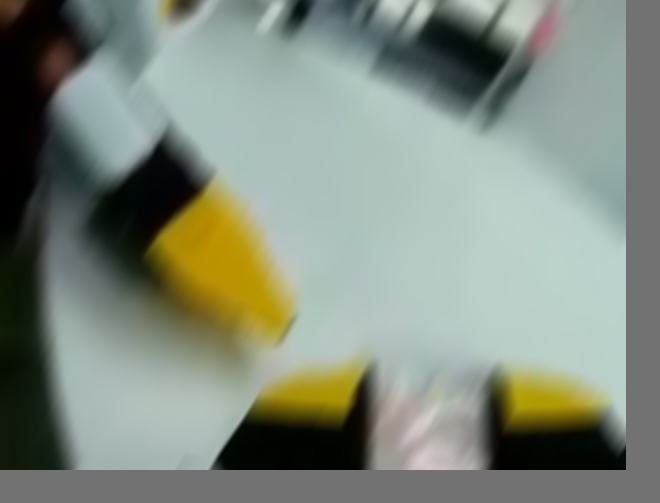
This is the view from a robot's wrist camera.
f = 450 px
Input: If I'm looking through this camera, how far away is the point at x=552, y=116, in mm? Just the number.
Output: 2539
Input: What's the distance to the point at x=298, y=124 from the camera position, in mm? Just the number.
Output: 372
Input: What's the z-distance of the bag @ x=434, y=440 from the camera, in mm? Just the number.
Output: 165
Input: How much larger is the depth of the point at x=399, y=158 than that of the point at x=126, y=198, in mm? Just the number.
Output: 327
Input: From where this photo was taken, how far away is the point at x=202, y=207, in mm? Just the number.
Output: 124
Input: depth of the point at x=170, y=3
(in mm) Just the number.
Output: 160
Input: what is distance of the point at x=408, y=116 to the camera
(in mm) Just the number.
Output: 648
